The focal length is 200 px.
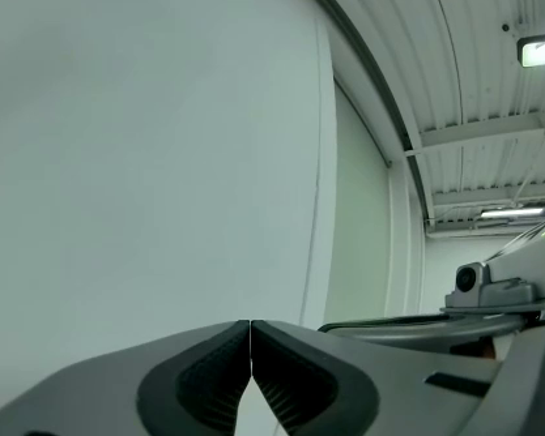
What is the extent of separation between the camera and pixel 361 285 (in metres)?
1.14

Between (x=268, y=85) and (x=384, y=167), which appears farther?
(x=384, y=167)

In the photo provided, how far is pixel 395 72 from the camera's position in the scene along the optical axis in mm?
1154

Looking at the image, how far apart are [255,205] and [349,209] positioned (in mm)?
858

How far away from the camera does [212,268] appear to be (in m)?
0.25

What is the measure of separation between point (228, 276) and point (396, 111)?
2.22m

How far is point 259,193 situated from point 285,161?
106 millimetres

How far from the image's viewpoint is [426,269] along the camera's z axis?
3904 millimetres

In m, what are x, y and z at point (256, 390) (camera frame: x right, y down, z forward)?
(-0.020, 0.304, 0.276)

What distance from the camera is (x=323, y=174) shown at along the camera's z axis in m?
0.48

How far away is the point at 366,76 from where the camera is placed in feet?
3.78

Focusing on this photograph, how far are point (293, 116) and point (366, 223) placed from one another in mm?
1038

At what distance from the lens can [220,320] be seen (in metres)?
0.24

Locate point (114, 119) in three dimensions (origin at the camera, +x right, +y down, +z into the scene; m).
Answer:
(-0.177, -0.117, 0.171)

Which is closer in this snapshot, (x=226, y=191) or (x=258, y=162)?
(x=226, y=191)

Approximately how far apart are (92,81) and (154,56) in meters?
0.10

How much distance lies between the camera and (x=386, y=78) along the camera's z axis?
1226 mm

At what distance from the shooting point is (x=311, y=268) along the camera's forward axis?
1.335 feet

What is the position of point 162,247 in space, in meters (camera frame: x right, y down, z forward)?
(-0.126, 0.034, 0.204)

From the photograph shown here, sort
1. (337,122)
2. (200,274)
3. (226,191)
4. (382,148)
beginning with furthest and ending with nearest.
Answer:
(382,148), (337,122), (226,191), (200,274)

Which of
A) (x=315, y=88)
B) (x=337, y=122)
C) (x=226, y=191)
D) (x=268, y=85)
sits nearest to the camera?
(x=226, y=191)

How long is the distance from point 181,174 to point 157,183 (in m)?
0.03

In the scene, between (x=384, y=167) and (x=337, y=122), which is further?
(x=384, y=167)
